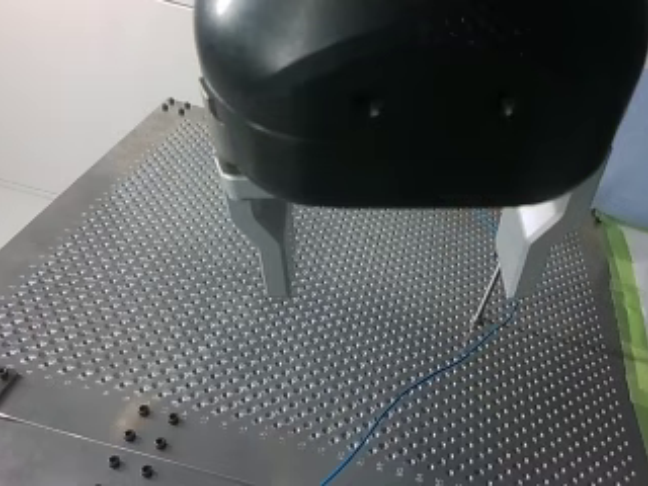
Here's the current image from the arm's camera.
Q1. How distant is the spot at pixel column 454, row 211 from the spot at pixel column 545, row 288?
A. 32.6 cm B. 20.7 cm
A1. B. 20.7 cm

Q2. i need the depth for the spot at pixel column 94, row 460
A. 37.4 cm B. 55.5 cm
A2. B. 55.5 cm

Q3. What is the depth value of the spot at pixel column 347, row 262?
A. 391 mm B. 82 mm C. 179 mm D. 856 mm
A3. D. 856 mm

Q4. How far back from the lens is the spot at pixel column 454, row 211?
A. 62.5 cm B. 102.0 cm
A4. B. 102.0 cm

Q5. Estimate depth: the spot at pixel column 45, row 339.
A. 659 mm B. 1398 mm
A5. A. 659 mm

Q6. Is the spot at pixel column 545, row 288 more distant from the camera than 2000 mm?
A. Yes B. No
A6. B. No

